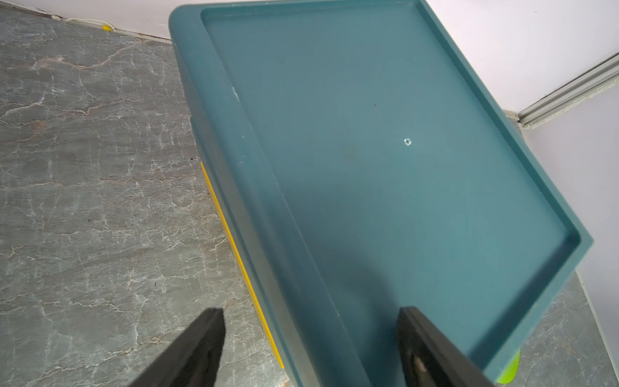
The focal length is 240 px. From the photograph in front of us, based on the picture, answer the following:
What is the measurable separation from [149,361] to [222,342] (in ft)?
0.72

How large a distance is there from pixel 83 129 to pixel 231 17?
29.0cm

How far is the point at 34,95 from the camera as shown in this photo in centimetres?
27.9

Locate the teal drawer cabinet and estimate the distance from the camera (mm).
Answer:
(386, 142), 128 mm

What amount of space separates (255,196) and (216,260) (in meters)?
0.23

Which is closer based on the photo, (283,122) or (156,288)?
(283,122)

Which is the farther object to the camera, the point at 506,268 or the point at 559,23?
the point at 559,23

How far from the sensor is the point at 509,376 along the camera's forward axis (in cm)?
35.3

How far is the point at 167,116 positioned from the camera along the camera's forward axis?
322 millimetres

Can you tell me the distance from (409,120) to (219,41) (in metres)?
0.11

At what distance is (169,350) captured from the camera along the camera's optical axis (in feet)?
0.24

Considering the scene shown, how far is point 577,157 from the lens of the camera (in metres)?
0.54

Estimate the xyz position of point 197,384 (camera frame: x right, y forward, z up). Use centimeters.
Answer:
(-3.7, 7.9, -5.9)

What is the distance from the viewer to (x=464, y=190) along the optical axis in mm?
134

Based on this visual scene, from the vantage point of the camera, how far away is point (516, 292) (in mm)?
122

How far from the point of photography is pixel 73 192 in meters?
0.26

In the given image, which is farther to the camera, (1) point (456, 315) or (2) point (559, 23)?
(2) point (559, 23)

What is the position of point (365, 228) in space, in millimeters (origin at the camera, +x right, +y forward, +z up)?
(25, 107, -14)
